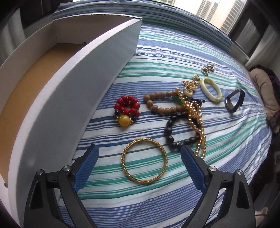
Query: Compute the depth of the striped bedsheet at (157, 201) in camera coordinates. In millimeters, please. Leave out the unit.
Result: 122
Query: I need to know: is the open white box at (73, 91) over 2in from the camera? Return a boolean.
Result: True
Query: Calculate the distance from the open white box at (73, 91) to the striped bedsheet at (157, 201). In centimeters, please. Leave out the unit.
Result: 18.0
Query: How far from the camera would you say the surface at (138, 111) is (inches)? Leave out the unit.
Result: 6.8
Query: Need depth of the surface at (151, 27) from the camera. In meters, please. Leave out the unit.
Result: 0.369
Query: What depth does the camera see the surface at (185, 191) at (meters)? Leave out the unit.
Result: 0.133
